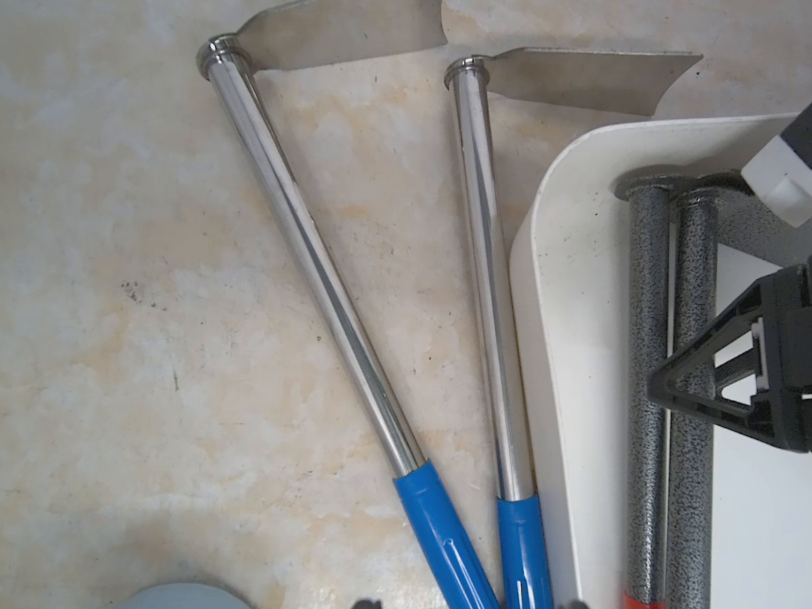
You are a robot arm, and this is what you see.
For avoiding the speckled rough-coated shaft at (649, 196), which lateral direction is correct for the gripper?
left

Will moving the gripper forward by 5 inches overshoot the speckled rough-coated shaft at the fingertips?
Nope

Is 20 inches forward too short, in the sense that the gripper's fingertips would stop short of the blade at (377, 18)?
Nope

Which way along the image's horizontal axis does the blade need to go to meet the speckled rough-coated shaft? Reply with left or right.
right

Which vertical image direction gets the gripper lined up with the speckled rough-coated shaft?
up

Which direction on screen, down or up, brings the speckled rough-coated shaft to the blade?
up

